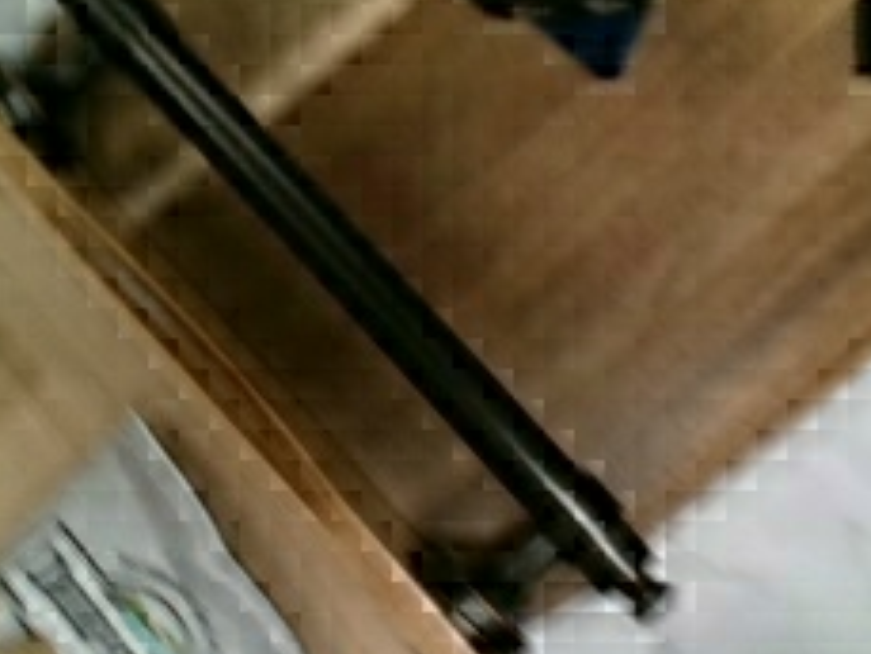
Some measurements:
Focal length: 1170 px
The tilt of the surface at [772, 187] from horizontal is 0 degrees.
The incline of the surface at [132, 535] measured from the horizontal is 19 degrees.
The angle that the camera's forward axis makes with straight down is 9 degrees.
